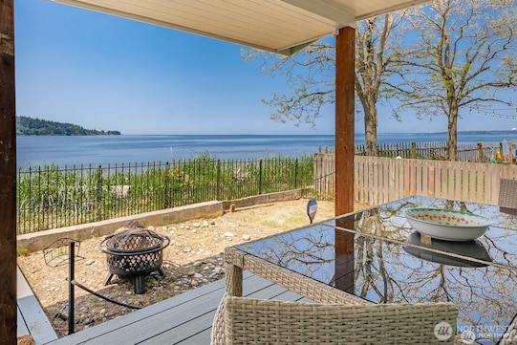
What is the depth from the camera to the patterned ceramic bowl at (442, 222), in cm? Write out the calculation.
Edge pixels: (405, 217), (489, 226)
Physical size parallel to the image plane ~ 35.5 cm
Apparent size = sqrt((489 - 405)**2 + (226 - 217)**2) = 84 px
Focal length ~ 310 px
Distance = focal length * physical size / apparent size = 310 * 35.5 / 84 = 131.0 cm
